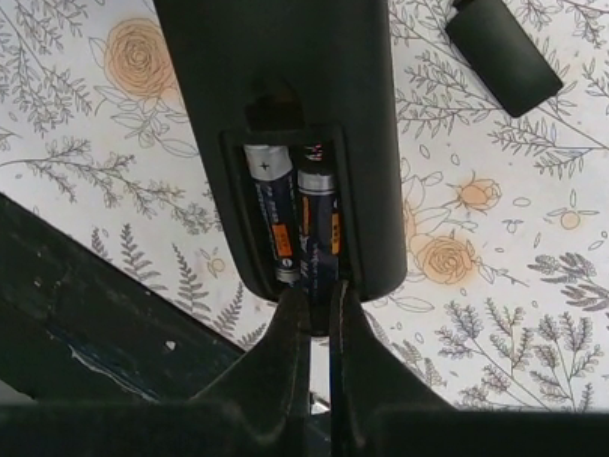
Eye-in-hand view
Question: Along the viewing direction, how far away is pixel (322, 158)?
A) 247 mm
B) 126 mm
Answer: B

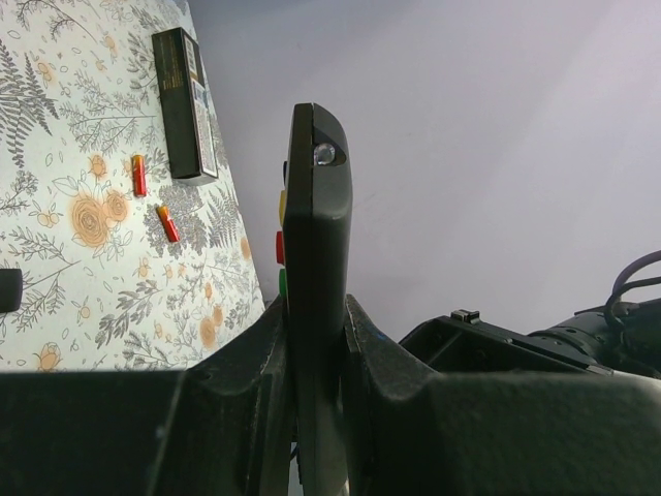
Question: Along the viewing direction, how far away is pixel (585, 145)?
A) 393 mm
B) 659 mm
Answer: B

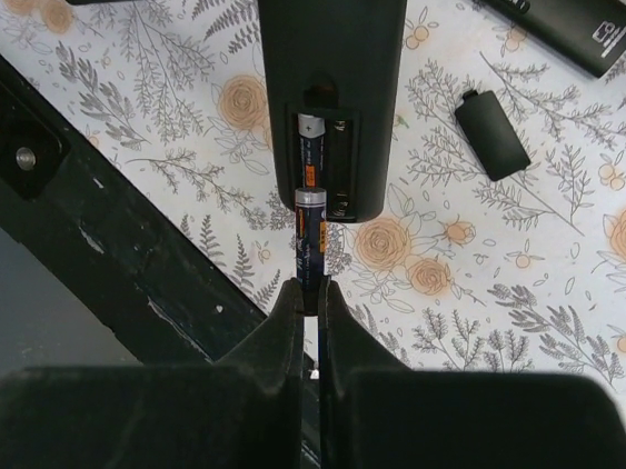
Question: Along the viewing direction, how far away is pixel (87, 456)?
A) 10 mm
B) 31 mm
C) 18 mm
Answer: B

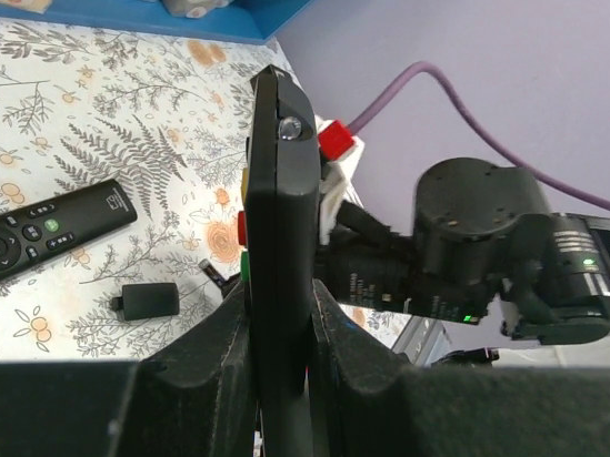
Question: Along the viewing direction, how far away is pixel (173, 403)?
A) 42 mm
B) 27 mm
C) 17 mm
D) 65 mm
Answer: A

